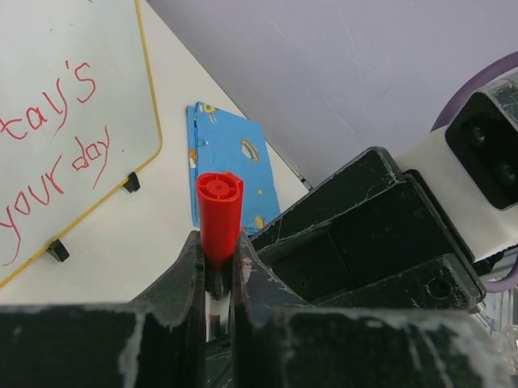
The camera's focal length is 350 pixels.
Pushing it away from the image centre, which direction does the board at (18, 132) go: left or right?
Left.
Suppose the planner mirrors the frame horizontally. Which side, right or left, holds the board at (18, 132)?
Right.
